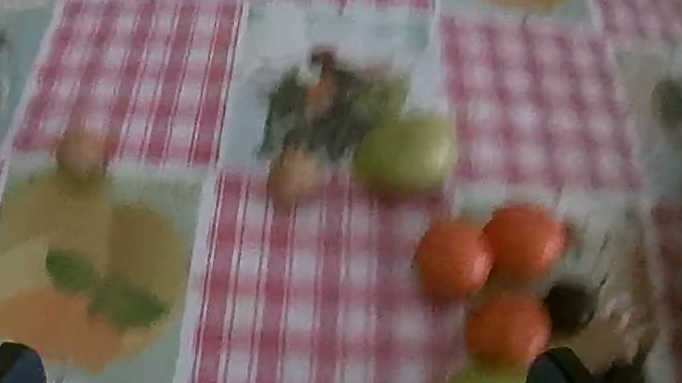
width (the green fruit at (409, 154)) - 4.9 cm
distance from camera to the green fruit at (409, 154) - 26.2 cm
